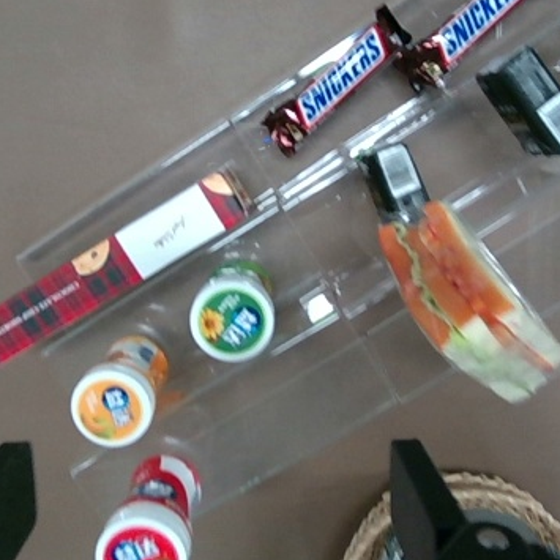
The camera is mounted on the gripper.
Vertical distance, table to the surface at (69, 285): 11.0 centimetres
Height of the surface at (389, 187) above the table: 14.4 centimetres
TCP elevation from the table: 41.2 centimetres
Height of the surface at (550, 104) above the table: 14.3 centimetres
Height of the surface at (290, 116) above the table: 4.5 centimetres
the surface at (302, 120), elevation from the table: 4.8 centimetres
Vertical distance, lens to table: 55.8 centimetres
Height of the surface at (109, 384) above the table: 16.9 centimetres
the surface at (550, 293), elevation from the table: 0.0 centimetres
